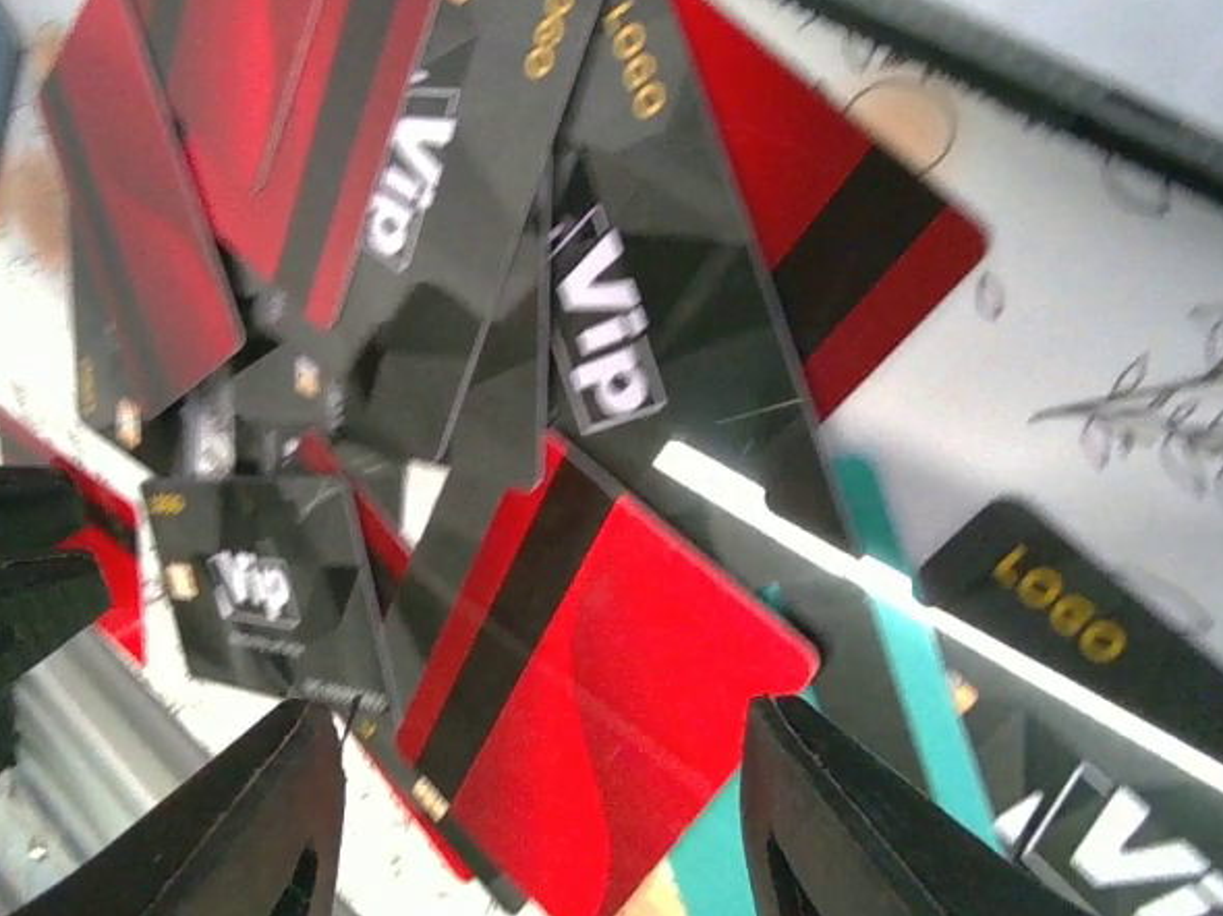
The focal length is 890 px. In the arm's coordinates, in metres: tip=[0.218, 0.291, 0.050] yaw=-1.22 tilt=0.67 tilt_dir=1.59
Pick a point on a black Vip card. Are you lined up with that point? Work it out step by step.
Black Vip card: pixel (270, 587)
Where the gripper would land if it went straight down: (729, 610)
Error right in the image ≈ -0.114 m
Error up in the image ≈ -0.025 m (measured in the arm's xy plane; from this camera angle, the point appears above the landing spot)
Image right, in the arm's axes = (cos(yaw), sin(yaw)) = (cos(-1.22), sin(-1.22)) = (0.344, -0.939)
Image up, in the arm's axes = (-sin(yaw), cos(yaw)) = (0.939, 0.344)
Move = error right × image right + error up × image up = -0.114 × (0.344, -0.939) + (-0.025) × (0.939, 0.344) = (-0.063, 0.098) m
Goal = tip + move = (0.218, 0.291) + (-0.063, 0.098) = (0.155, 0.389) m
Distance to move = √((-0.063)² + 0.098²) = 0.117 m
Lined up (within 0.02 m)? 0.117 ≥ 0.02, so no
